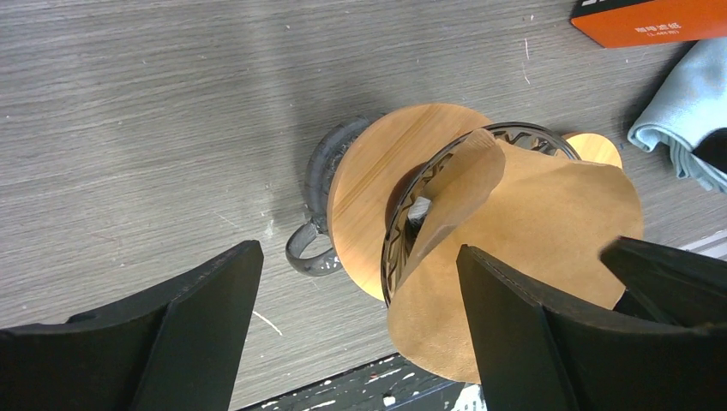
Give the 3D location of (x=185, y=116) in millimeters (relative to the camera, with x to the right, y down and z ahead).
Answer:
(-122, -63, 252)

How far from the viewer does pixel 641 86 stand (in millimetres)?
376

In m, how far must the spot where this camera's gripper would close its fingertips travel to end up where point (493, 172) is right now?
0.06

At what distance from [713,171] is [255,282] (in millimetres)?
454

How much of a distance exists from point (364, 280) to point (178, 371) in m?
0.13

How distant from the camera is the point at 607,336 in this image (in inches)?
2.31

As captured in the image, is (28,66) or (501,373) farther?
(28,66)

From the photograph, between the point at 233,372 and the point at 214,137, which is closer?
the point at 233,372

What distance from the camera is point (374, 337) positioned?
357mm

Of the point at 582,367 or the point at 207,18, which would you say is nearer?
the point at 582,367

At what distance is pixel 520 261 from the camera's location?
163 millimetres

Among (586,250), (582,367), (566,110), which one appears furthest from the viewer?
(566,110)

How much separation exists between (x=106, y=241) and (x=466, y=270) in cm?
25.0

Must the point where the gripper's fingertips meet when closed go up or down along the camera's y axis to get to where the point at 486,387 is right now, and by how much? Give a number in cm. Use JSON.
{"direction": "down", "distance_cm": 3.8}

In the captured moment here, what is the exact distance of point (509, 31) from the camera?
1.022 ft

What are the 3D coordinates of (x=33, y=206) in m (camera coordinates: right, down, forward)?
(-0.215, -0.001, 0.239)

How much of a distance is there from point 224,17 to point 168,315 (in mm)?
227

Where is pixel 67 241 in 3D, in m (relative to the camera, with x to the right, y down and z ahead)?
(-0.202, 0.023, 0.250)

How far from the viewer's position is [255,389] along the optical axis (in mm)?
331

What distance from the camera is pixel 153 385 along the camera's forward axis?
73mm

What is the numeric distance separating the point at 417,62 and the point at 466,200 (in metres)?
0.20

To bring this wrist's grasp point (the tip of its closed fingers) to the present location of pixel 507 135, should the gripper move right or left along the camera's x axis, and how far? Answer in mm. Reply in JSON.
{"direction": "right", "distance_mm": 62}

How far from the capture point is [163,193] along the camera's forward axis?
0.26m

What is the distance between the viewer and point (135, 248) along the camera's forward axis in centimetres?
26.6

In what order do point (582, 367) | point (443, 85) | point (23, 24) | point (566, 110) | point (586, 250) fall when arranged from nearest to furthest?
point (582, 367)
point (586, 250)
point (23, 24)
point (443, 85)
point (566, 110)

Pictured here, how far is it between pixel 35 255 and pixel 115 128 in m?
0.10

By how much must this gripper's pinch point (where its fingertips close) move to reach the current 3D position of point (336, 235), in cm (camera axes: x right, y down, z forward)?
(-1.2, -0.3, 4.8)
